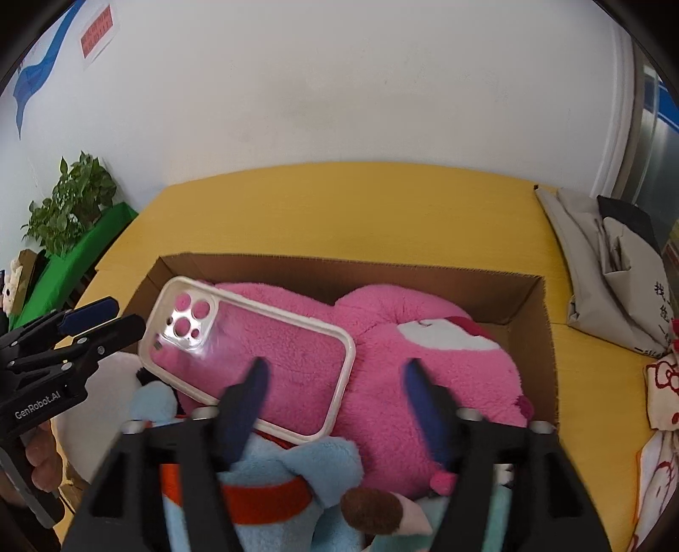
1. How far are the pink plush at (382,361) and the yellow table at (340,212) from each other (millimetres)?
323 mm.
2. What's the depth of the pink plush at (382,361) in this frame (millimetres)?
149 mm.
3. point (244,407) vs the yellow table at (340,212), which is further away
The yellow table at (340,212).
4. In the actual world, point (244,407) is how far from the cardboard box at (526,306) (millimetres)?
247 mm.
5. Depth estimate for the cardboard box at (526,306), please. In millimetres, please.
202 mm.
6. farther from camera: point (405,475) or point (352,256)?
Point (352,256).
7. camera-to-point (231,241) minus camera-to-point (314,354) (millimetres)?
261 mm.
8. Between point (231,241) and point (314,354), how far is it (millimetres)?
336 mm.
